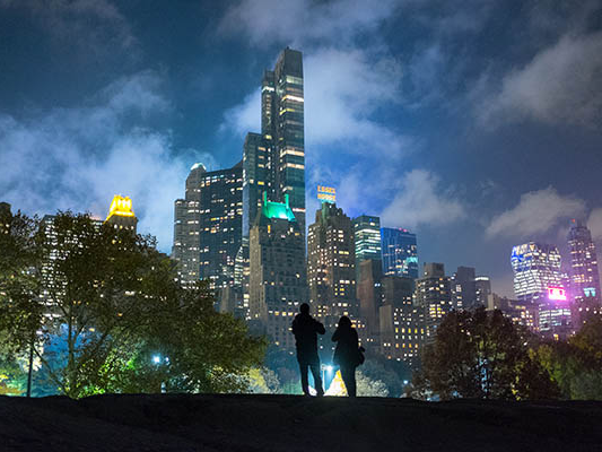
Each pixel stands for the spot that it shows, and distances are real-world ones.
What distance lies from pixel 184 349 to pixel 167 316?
2.37m

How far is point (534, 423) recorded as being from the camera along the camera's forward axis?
998cm

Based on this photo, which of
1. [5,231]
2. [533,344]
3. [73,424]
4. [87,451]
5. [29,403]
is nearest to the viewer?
[87,451]

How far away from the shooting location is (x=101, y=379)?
29054mm

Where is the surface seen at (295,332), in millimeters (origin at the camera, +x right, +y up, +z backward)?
(-174, -3254, -15663)

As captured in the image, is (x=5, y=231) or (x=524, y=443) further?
(x=5, y=231)

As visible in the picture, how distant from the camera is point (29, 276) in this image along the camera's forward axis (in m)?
30.6

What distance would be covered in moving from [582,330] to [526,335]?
2352cm

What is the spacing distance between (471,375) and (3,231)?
3394 centimetres

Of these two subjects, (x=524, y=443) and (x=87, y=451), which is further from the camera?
(x=524, y=443)

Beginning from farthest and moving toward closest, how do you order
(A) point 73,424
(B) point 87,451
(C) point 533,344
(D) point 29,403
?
(C) point 533,344
(D) point 29,403
(A) point 73,424
(B) point 87,451

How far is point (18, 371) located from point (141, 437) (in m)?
33.0

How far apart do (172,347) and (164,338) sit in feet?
2.66

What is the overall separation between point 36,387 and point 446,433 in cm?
6529

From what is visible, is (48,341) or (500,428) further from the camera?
(48,341)

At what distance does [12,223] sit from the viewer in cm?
2935

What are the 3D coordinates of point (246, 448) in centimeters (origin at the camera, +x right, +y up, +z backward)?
(-84, -345, -799)

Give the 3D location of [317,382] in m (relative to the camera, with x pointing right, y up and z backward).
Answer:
(0.51, -4.72, -15.49)

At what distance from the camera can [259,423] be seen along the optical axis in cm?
968

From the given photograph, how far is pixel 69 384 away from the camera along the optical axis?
2991cm

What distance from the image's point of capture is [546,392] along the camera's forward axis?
3919 cm

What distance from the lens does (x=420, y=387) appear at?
41938 mm

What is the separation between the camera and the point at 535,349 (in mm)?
71860
